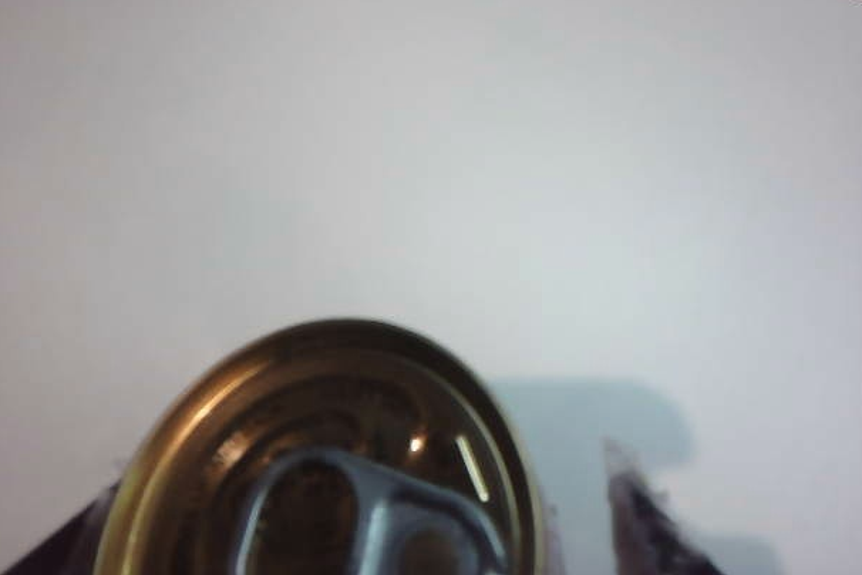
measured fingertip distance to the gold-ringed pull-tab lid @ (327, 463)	2.0cm
